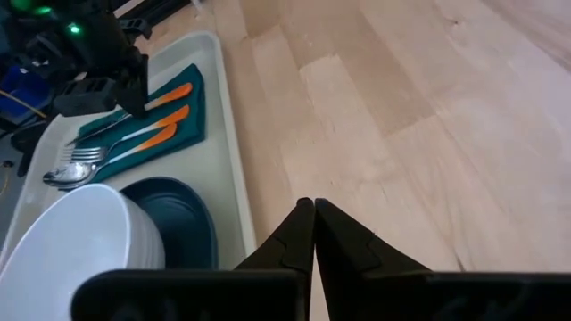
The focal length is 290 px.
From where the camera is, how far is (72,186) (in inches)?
15.06

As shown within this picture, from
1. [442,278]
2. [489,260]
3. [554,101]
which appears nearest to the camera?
[442,278]

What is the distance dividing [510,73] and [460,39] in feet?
0.189

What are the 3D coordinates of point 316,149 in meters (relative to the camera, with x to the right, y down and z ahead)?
(0.027, -0.014, 0.276)

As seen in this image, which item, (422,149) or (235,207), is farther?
(235,207)

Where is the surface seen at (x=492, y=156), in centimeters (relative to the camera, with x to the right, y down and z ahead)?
(15.1, -0.5, 21.0)

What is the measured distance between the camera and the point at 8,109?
265.4cm

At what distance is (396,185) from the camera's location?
0.230 metres

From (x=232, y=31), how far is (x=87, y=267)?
13.95 inches

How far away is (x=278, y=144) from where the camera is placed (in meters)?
0.297

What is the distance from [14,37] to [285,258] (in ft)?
1.171

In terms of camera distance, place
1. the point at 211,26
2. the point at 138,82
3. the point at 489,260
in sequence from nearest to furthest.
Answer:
the point at 489,260 → the point at 138,82 → the point at 211,26

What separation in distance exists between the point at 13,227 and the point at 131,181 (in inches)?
7.03

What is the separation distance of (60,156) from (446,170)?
54.5cm

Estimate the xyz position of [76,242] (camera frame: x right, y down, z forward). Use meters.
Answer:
(-0.207, 0.077, 0.279)

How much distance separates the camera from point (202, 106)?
361mm

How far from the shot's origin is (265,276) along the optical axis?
1.39 inches

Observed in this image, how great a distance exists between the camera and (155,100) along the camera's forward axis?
16.16 inches

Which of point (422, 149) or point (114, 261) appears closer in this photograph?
point (422, 149)

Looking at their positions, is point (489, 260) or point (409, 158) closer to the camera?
point (489, 260)

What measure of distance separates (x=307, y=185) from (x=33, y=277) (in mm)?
260

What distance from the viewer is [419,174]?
0.741 ft

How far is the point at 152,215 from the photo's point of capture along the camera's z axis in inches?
11.87
